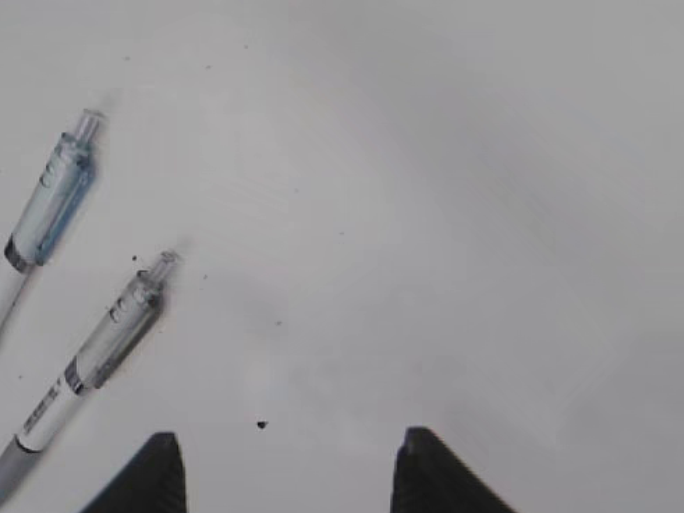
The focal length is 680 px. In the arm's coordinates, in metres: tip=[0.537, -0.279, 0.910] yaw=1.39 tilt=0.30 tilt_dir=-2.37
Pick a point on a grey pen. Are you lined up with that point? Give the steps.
Grey pen: at (67, 176)
Where the gripper would land: (362, 294)
Gap right in the image ~ -0.109 m
Gap up in the image ~ 0.038 m
Image right, in the arm's axes = (cos(yaw), sin(yaw)) = (cos(1.39), sin(1.39)) = (0.180, 0.984)
Image up, in the arm's axes = (-sin(yaw), cos(yaw)) = (-0.984, 0.180)
Move = gap right * image right + gap up * image up = -0.109 * (0.180, 0.984) + 0.038 * (-0.984, 0.180) = (-0.057, -0.100) m
Target = tip + move = (0.537, -0.279) + (-0.057, -0.100) = (0.480, -0.379) m
Distance to move = sqrt((-0.057)**2 + (-0.100)**2) = 0.115 m
Lined up (within 0.02 m)? 0.115 >= 0.02, so no
